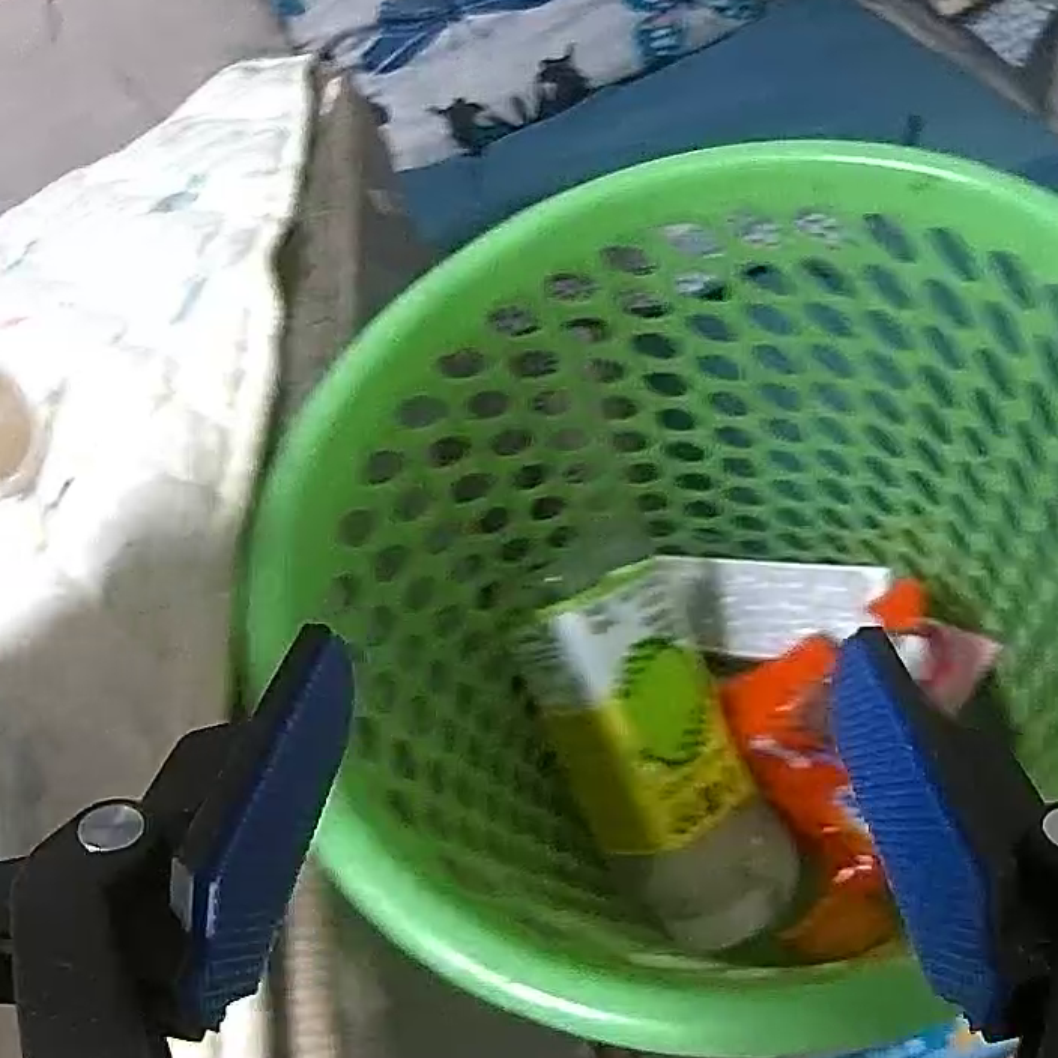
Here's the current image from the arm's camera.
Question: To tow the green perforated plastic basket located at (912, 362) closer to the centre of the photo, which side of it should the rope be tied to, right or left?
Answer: left

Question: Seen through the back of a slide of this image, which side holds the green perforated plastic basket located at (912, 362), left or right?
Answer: left

